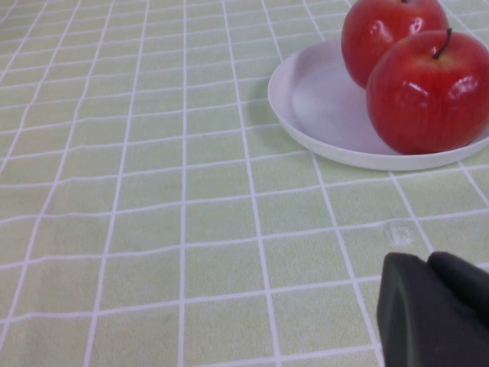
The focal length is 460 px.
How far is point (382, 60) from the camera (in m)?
0.306
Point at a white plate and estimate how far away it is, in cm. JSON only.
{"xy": [318, 103], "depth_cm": 39.1}
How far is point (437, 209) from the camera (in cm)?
29.1
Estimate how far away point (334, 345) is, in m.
0.232
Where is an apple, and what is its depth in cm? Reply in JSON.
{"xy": [426, 93], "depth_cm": 28.0}
